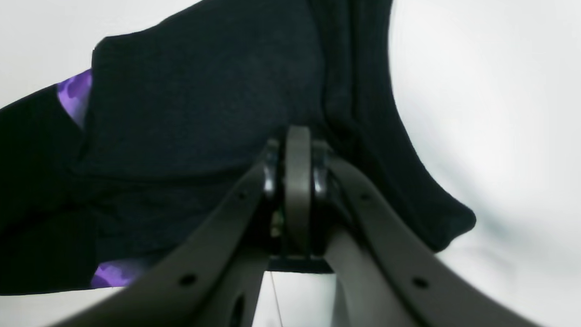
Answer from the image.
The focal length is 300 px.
point (48, 42) vs point (99, 272) farther ... point (48, 42)
distance camera to point (439, 94) (cm) ... 16.4
direct distance point (439, 94)–point (488, 175) (cm) ... 5.2
farther from lens, point (488, 175) or point (132, 118) ... point (132, 118)
distance between point (492, 71) and point (48, 42) (cm) ... 35.9
sensor-to-point (492, 71) distance (cm) ... 15.5
